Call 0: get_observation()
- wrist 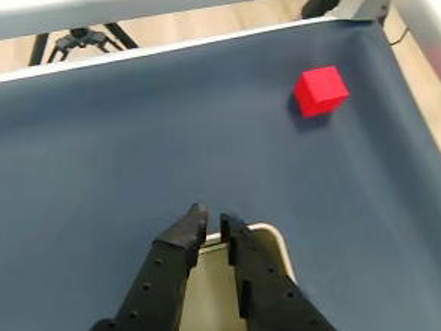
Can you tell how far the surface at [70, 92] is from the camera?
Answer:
About 0.249 meters
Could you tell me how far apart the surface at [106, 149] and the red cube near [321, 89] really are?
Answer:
About 0.151 meters
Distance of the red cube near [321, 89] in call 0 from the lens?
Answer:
About 0.254 meters
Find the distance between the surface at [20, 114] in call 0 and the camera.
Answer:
About 0.240 meters
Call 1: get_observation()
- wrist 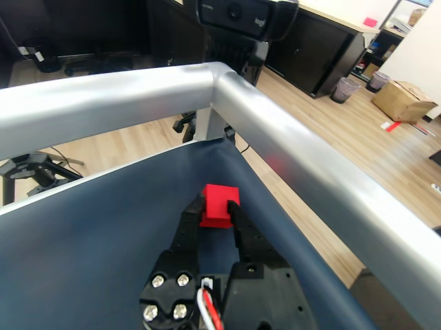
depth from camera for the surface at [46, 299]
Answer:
About 0.104 meters
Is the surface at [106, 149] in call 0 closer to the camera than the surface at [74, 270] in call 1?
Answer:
No
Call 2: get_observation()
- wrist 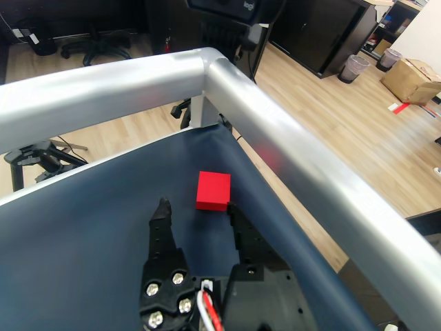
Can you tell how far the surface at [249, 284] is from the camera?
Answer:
About 0.071 meters
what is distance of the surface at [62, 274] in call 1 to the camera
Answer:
About 0.114 meters
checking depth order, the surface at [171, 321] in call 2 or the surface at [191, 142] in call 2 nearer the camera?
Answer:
The surface at [171, 321] in call 2
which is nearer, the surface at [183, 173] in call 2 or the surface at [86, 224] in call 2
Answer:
The surface at [86, 224] in call 2
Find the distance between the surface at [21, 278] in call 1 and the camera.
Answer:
About 0.108 meters
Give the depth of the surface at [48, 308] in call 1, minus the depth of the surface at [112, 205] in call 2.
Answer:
-0.054 meters
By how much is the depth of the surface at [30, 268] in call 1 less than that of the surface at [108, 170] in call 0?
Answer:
0.126 meters
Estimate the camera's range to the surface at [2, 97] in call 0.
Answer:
About 0.242 meters
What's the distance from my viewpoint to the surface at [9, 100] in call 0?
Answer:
About 0.242 meters
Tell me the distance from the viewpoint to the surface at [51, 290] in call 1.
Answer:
About 0.108 meters
